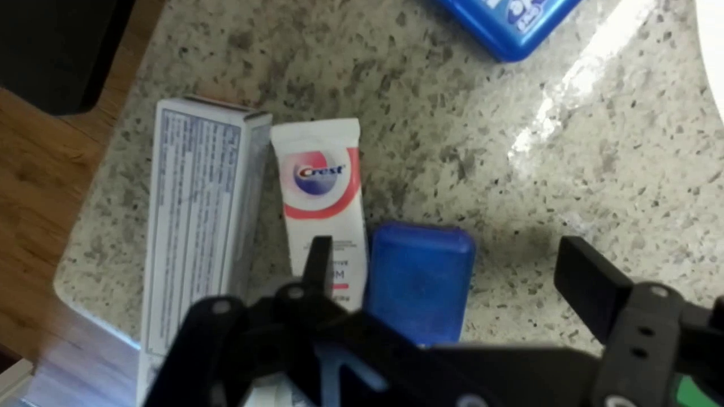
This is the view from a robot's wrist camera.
Which one is closer to the lens, the printed blue box at 511,25 or the plain blue box at 421,282, in this image? Answer in a sentence.
The printed blue box is the nearer one.

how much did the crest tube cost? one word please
unknown

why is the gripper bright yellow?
it isn't yellow, the gripper is mostly black.

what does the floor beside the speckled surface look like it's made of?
it looks like wood or a wood-look material.

Work out whether the spot at 509,325 or the long white toothpaste box at 195,226 is the more distant one. Answer in a sentence.
That's the spot at 509,325.

Camera-to-Crest tube at 319,194 range, in millimetres? Tell me briefly.
Around 172 mm.

How far from the Crest tube at 319,194 is the spot at 509,325, in millimetres? Answer in a sentence.
It comes to 103 mm.

